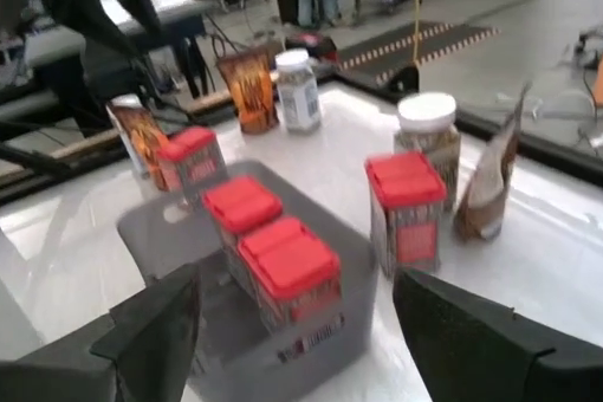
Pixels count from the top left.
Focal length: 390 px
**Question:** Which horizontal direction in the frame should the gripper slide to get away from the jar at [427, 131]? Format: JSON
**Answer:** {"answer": "left"}

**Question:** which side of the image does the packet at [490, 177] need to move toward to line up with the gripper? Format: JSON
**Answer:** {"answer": "left"}

